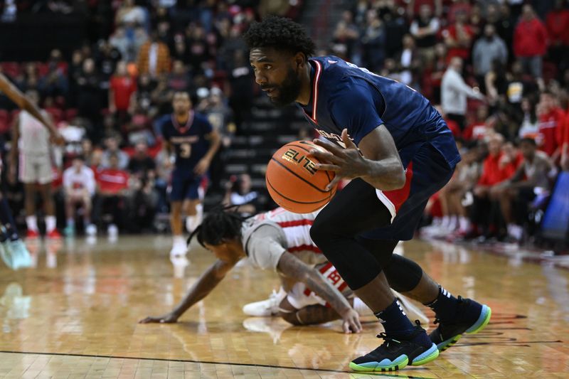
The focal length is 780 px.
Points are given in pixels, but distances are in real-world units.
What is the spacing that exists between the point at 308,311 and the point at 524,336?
1277 mm

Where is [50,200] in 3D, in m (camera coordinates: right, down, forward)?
(-3.89, 0.19, 12.85)

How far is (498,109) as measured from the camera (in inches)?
529

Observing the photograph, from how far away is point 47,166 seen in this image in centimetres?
1268

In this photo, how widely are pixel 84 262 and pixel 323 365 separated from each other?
5.71 metres

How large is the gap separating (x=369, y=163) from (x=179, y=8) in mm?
16877

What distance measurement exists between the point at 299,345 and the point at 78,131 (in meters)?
12.3

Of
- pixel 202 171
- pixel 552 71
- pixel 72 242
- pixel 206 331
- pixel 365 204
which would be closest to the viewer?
pixel 365 204

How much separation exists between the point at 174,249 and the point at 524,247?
4734 millimetres

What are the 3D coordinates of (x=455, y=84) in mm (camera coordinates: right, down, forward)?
(3050, -1877, 13820)

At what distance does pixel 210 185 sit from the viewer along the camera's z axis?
15.1m

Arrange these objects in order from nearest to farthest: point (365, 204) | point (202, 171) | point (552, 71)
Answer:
point (365, 204) → point (202, 171) → point (552, 71)

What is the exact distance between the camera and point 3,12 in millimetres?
19406

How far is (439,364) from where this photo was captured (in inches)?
147

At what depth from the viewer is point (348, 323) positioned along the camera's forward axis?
14.6ft

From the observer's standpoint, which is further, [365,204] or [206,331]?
[206,331]

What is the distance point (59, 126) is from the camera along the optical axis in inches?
615

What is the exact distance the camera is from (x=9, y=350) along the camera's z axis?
159 inches

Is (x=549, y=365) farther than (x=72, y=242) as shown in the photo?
No

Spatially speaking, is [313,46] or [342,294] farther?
[342,294]

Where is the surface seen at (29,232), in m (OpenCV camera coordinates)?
(-4.14, 0.69, 12.59)

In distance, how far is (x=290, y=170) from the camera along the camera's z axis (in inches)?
134

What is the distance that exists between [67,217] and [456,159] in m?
11.6
